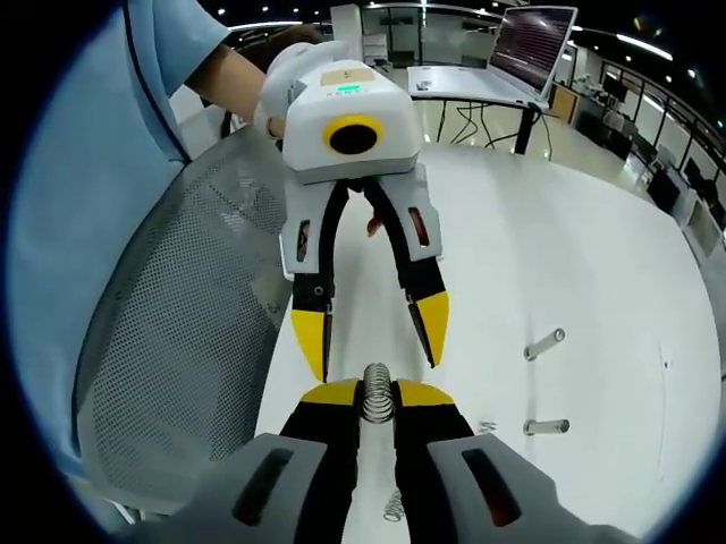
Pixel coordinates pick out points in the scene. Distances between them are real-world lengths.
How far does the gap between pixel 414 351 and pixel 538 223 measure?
0.275m

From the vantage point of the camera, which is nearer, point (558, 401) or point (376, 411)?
point (376, 411)

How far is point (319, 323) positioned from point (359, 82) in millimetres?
128

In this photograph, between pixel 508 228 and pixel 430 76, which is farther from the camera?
pixel 430 76

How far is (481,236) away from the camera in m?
0.291

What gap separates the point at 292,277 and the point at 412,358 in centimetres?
13.7

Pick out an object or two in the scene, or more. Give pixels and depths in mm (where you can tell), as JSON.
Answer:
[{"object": "mesh chair", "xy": [194, 307]}, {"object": "spring", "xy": [377, 406], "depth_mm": 100}]

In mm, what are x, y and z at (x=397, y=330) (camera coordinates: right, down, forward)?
(24, 52, 233)

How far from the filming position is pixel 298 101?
8.0cm

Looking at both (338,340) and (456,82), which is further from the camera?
(456,82)

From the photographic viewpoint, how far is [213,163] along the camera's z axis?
0.673 ft

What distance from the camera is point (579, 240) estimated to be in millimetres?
276

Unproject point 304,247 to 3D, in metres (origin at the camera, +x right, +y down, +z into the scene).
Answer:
(-0.041, -0.018, 0.140)

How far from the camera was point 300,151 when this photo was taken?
0.341 feet

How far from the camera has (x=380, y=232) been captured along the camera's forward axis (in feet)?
1.004

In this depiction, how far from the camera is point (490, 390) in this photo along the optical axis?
189 millimetres

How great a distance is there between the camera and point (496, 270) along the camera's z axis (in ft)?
0.856

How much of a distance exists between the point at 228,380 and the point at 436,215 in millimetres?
256
